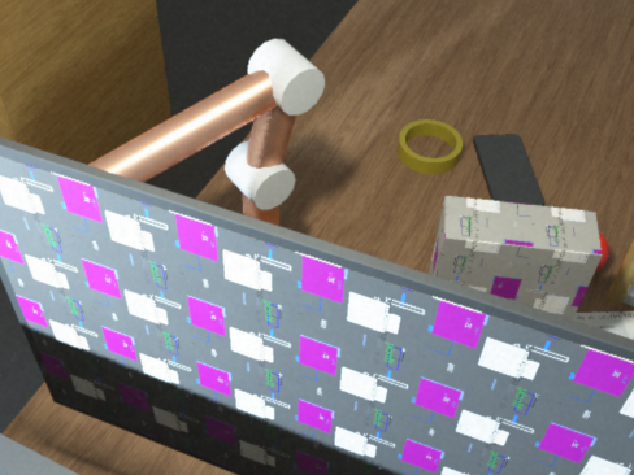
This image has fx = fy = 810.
Operator: Camera-to-spot at pixel (x=190, y=453) range? In cm, please. Leave out the unit.
Robot: 74.6
Operator: How far off is the spot at pixel (x=190, y=453) from the phone seen at (x=507, y=169)? In cm, please. Leave out the unit.
Robot: 66.4
Operator: am i right that the phone seen at (x=507, y=169) is further from camera than the spot at pixel (x=53, y=199)
Return a boolean.
Robot: true
Operator: closer to camera: the spot at pixel (x=596, y=292) or the spot at pixel (x=265, y=430)?
Robot: spot at pixel (x=265, y=430)
